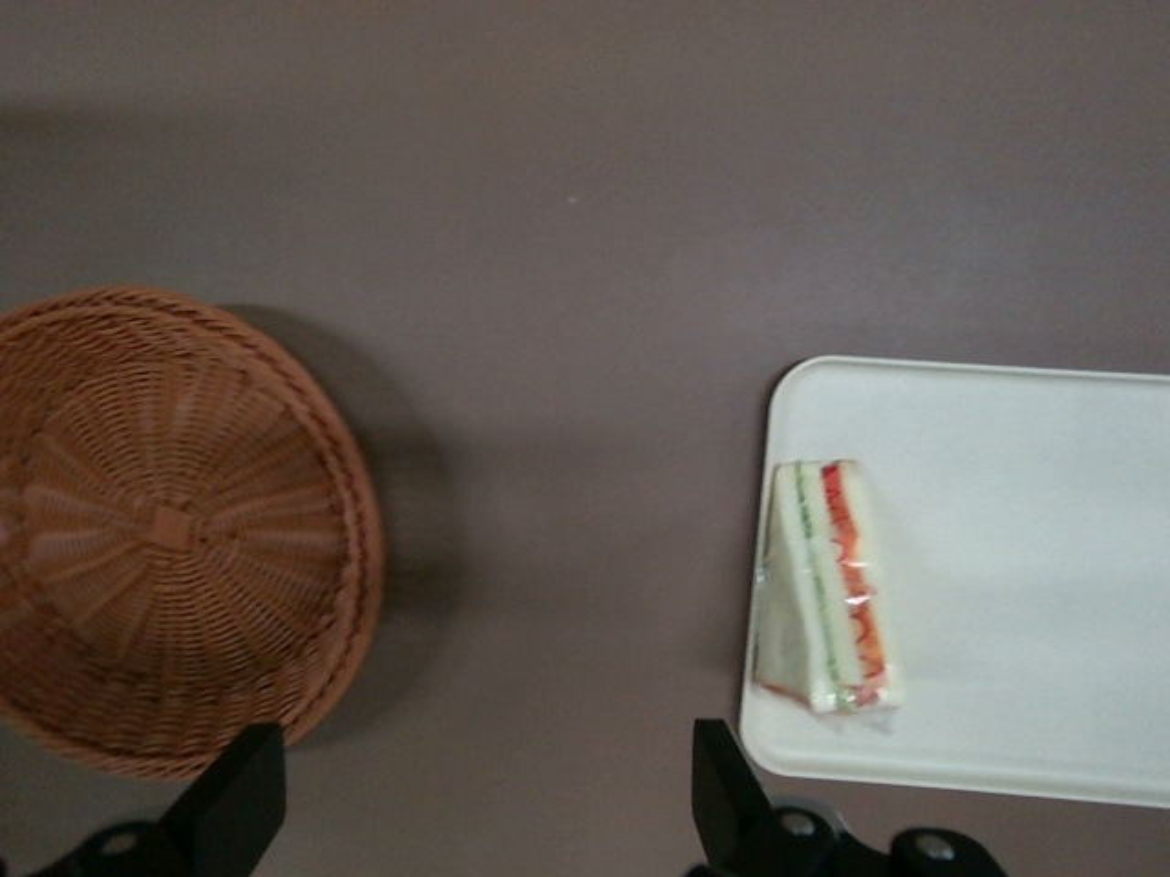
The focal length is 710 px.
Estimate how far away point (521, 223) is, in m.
0.423
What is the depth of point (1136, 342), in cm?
40.9
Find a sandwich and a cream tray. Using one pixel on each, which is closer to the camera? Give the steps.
Sandwich: at (838, 585), depth ≈ 37.4 cm
Cream tray: at (1024, 530), depth ≈ 42.6 cm
Depths: 37.4 < 42.6
Closer: sandwich
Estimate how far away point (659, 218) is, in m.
0.418
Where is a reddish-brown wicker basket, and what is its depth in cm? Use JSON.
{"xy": [165, 530], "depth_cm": 44.6}
